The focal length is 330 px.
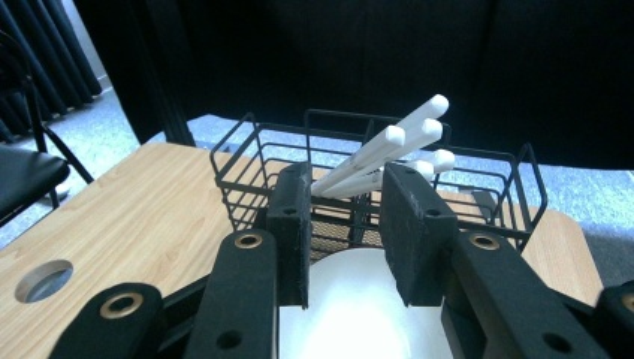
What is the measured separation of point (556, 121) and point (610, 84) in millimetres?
159

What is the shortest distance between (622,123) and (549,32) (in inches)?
15.19

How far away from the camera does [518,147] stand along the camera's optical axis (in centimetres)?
113.0

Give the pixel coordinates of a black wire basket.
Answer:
(239, 160)

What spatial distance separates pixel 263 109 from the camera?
1.41m

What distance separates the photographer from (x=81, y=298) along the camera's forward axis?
0.31 m

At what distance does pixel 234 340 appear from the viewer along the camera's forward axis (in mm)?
49

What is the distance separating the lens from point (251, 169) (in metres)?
0.46

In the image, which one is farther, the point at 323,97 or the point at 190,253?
the point at 323,97

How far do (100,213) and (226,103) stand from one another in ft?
3.77

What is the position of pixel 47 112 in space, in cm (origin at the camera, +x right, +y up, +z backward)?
(-156.1, 39.0, -186.1)

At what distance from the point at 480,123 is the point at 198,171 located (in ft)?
3.29

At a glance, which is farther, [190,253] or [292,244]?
[190,253]

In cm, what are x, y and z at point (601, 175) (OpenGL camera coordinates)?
(120.6, 1.9, -136.3)

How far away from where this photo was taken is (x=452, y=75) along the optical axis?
1.05 metres

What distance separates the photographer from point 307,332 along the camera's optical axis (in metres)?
0.19

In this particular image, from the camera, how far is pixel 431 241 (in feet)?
0.25

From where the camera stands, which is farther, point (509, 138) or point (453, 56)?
point (509, 138)
